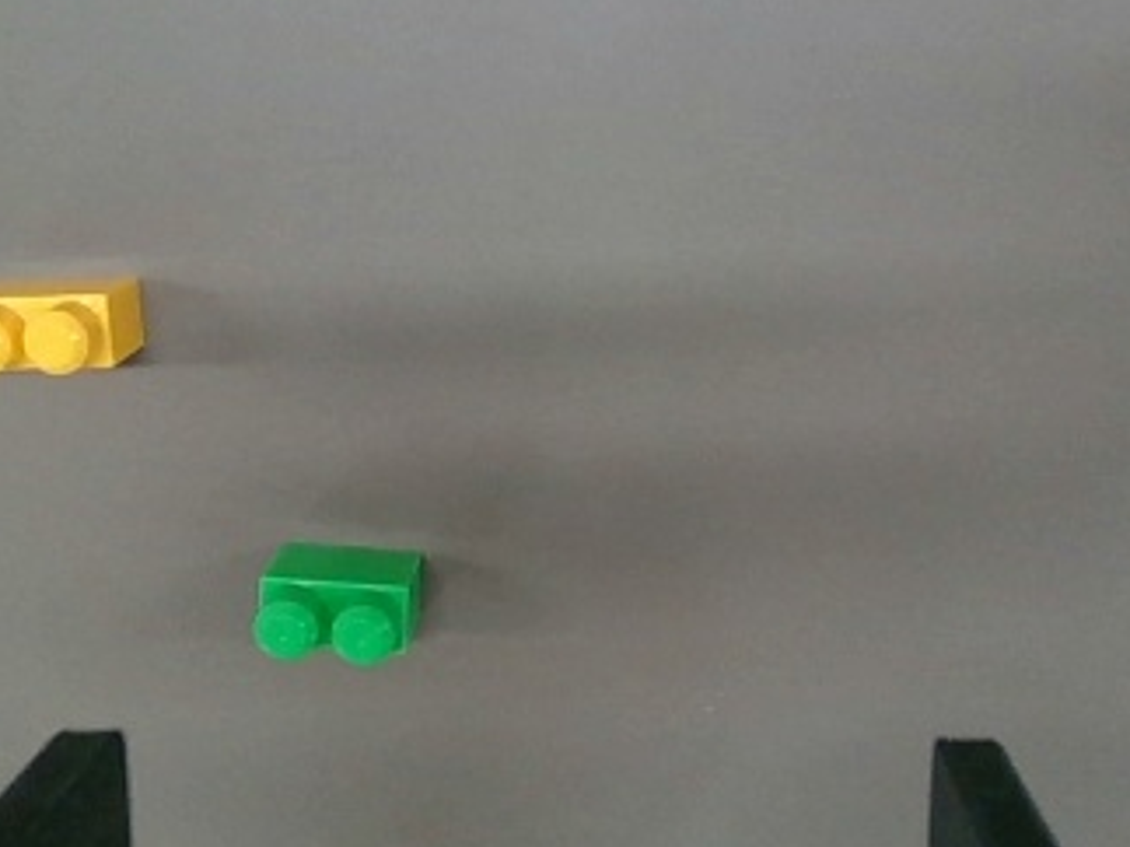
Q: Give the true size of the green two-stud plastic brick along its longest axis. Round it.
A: 6 cm
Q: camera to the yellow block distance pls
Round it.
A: 54 cm
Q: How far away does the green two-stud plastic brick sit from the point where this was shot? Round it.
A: 57 cm
